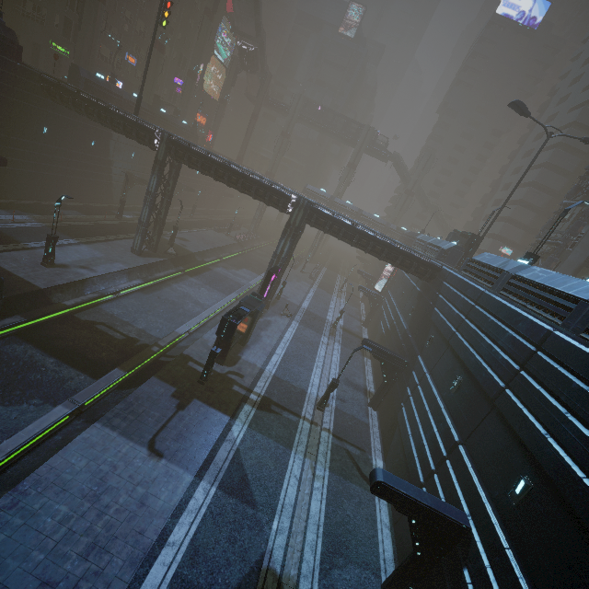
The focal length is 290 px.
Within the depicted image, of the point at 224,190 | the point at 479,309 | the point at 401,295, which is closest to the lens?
the point at 479,309

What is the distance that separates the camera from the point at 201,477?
12.9 metres

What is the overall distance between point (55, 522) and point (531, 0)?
350 feet

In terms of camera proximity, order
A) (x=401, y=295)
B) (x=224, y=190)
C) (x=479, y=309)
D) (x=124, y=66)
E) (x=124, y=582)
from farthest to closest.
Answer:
(x=224, y=190), (x=124, y=66), (x=401, y=295), (x=479, y=309), (x=124, y=582)

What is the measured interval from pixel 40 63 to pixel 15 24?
5031 mm

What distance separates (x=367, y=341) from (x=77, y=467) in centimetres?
1755

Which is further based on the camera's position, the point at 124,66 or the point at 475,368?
the point at 124,66

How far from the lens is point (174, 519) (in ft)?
36.2

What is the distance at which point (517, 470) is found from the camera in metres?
9.84

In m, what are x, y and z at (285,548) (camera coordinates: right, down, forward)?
(-0.35, 10.18, 11.82)

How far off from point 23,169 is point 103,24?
2648 cm

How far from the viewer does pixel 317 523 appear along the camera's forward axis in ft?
43.4

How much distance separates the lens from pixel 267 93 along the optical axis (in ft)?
212

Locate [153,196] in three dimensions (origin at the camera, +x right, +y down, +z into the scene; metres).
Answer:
(-13.33, -9.25, 27.80)

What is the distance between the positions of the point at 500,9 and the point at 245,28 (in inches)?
2274

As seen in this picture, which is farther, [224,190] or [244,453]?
[224,190]

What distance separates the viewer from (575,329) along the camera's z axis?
10.5 m

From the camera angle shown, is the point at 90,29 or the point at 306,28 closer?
the point at 90,29

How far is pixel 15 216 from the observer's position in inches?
1038

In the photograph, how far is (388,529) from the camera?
47.5 feet

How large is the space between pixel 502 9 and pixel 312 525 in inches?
3940

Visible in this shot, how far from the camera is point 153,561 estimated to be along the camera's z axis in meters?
9.73

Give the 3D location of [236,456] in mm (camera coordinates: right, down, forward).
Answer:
(-2870, 7976, 14461)
